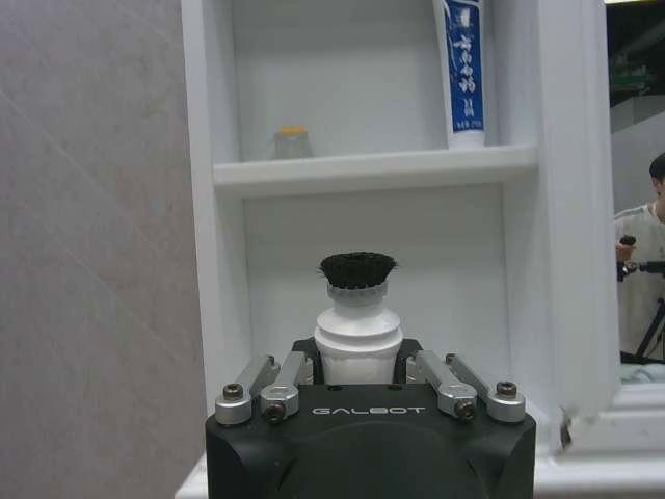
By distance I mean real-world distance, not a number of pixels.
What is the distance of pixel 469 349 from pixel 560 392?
0.120m

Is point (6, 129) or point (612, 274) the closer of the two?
point (612, 274)

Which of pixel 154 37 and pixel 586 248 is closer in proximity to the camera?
pixel 586 248

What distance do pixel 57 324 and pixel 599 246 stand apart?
0.508 metres

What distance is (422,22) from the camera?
377 millimetres

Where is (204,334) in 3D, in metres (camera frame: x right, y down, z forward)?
(-0.102, 0.062, 0.318)

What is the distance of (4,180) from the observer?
1.393 ft

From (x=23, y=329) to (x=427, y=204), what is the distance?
0.444m

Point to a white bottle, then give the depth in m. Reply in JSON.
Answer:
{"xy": [357, 332], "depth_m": 0.185}

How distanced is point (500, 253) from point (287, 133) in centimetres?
24.0

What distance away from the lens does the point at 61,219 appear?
0.425 metres

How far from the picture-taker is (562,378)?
294mm

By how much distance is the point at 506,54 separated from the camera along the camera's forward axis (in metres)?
0.344

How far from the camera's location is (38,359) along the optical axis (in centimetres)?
42.8

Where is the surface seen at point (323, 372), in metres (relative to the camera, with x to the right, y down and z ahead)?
(-0.005, 0.056, 0.195)

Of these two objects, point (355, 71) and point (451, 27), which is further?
point (355, 71)

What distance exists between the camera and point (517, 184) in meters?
0.363

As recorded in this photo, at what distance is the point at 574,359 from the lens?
0.293m
